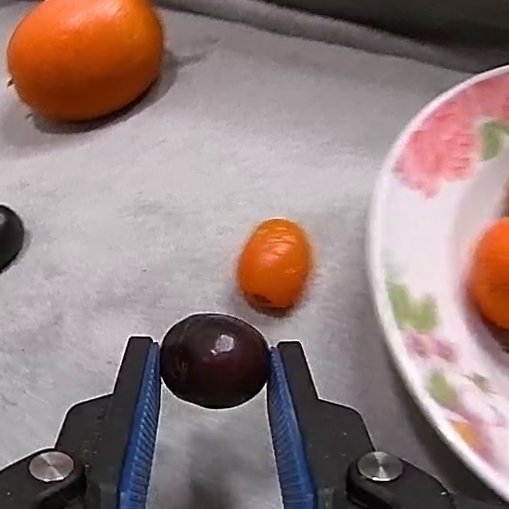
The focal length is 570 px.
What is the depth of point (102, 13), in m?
0.240
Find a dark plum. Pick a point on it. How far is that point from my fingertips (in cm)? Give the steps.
Where the fingertips would meet: pixel (212, 369), depth ≈ 12.9 cm
Dark plum: pixel (215, 357), depth ≈ 11.4 cm
Ahead = object depth - fingertip depth = 11.4 - 12.9 = -1.5 cm
Right of the fingertips ≈ 0.1 cm
Down from the fingertips ≈ -0.7 cm
Straight-line distance = sqrt(ahead^2 + right^2 + down^2) = sqrt((-1.5)^2 + 0.1^2 + (-0.7)^2) = 1.7 cm
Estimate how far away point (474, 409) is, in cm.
11.9
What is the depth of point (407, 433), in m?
0.142
